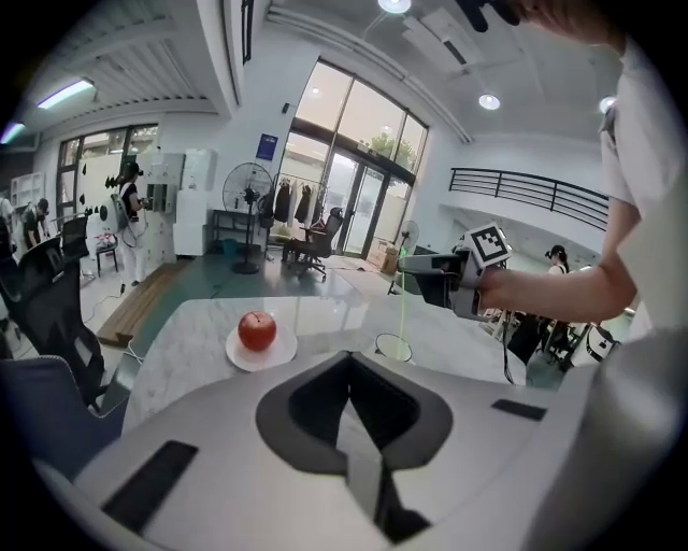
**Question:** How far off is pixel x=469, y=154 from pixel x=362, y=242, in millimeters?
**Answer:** 4400 millimeters

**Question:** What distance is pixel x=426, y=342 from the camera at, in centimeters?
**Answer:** 48.7 centimeters

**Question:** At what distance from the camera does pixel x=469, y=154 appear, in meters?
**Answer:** 3.552 meters

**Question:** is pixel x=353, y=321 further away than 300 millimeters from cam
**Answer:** yep

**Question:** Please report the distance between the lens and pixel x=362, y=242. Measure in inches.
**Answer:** 164.1 inches

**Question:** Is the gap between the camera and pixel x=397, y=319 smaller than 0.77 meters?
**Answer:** yep

